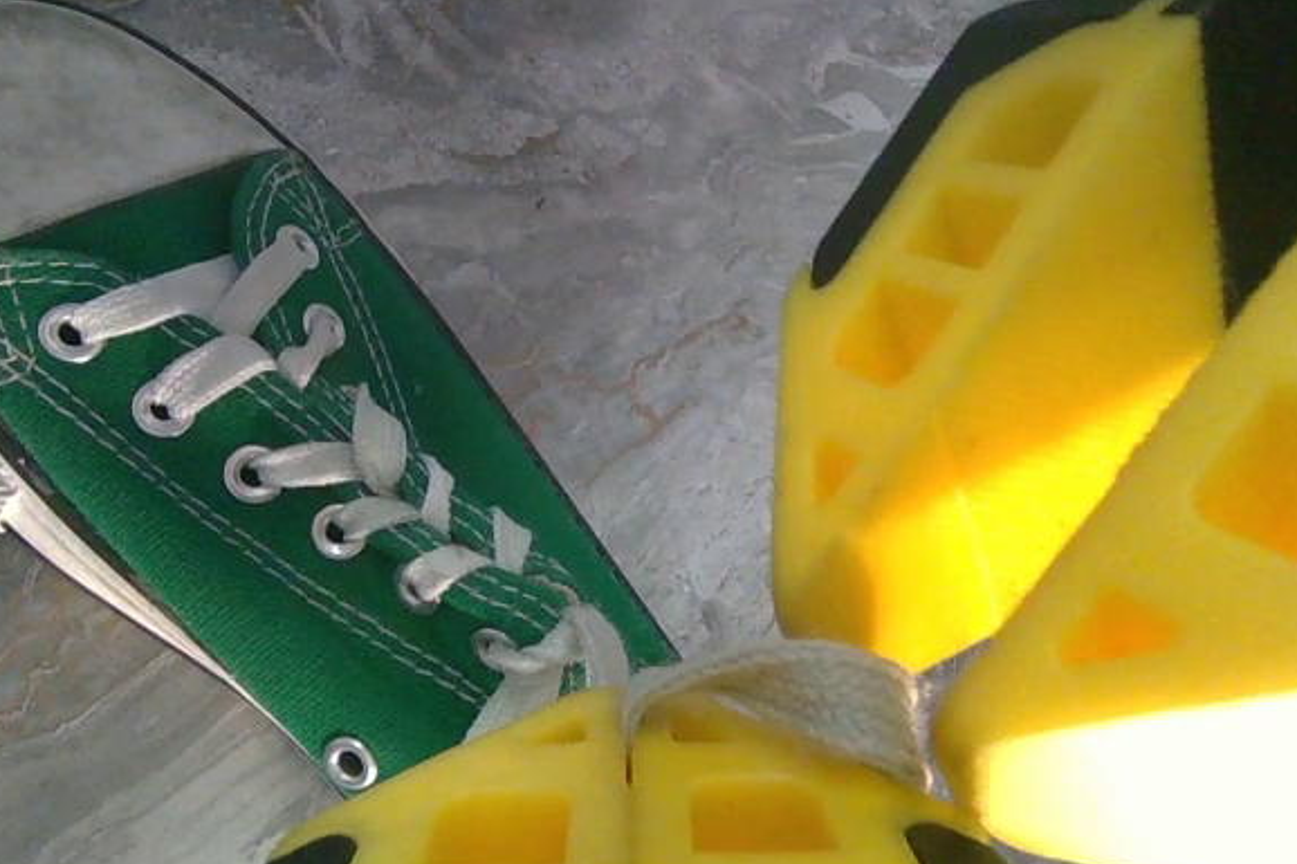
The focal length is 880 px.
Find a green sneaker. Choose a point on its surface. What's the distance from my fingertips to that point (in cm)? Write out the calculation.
Where the fingertips would meet: pixel (617, 738), depth ≈ 9.3 cm
Green sneaker: pixel (171, 449), depth ≈ 14.1 cm
Ahead = object depth − fingertip depth = 14.1 − 9.3 = 4.8 cm
Right of the fingertips ≈ -7.1 cm
Down from the fingertips ≈ -2.8 cm
Total distance = √(ahead² + right² + down²) = √(4.8² + (-7.1)² + (-2.8)²) = 9.0 cm
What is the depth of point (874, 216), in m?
0.090
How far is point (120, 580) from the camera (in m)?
0.142
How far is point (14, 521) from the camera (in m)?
0.146
